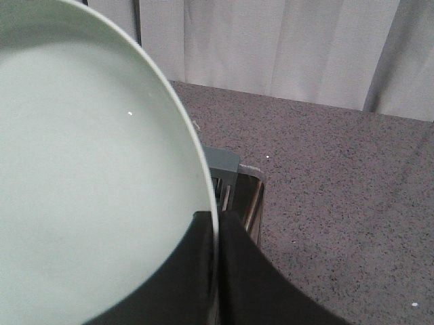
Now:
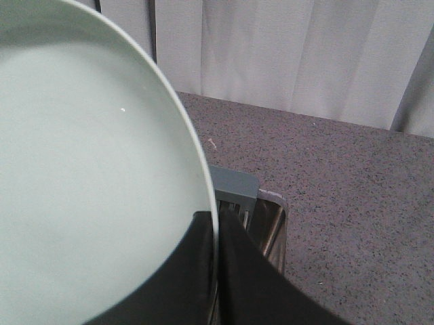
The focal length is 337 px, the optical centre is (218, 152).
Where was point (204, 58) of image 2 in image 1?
[187, 46]
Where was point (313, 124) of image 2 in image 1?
[291, 106]
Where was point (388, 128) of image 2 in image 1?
[360, 109]
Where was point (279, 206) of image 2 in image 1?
[258, 179]
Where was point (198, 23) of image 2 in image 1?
[180, 11]
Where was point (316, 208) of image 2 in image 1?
[291, 179]
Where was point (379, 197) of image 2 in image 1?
[350, 169]
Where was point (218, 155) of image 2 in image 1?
[201, 135]
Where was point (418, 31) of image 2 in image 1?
[383, 15]
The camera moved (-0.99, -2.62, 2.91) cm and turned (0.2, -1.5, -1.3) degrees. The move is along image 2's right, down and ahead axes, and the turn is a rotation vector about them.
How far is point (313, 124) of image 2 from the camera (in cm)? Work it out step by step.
Match in image 1: (291, 106)
Lens distortion: small
Without the rotation = (291, 106) rotated by (-0.2, 1.5, 1.3) degrees = (301, 109)
Disparity in y = 109 − 124 = -15 px
Pixels from centre = 109 − 152 = -43 px
Depth = (focal length × move down − pixels from centre × move ahead) ÷ disparity = (337 × (-2.62) − (-43) × 2.91) ÷ (-15) = (-882.94 − (-125.13)) ÷ (-15) = -757.81 ÷ (-15) = 50.5 cm
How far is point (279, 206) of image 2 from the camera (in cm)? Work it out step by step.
Match in image 1: (258, 179)
Lens distortion: small
Without the rotation = (258, 179) rotated by (-0.2, 1.5, 1.3) degrees = (266, 181)
Disparity in y = 181 − 206 = -25 px
Pixels from centre = 181 − 152 = 29 px
Depth = (focal length × move down − pixels from centre × move ahead) ÷ disparity = (337 × (-2.62) − 29 × 2.91) ÷ (-25) = (-882.94 − 84.39) ÷ (-25) = -967.33 ÷ (-25) = 38.7 cm
